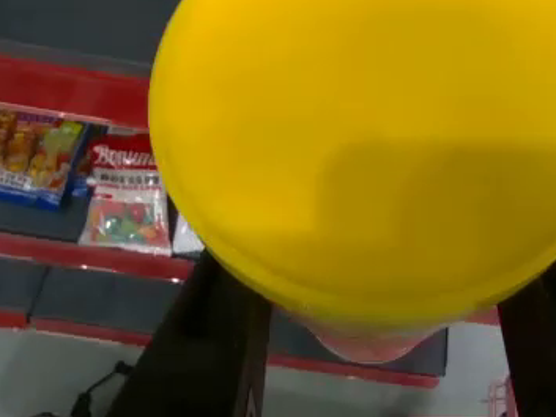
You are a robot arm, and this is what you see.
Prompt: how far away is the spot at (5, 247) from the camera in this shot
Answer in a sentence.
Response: It's 81.3cm away.

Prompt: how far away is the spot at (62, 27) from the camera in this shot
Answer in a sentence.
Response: It's 39.8cm away.

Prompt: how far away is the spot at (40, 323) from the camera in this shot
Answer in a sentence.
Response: It's 117.8cm away.

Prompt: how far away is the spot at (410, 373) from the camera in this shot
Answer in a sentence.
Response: It's 106.8cm away.

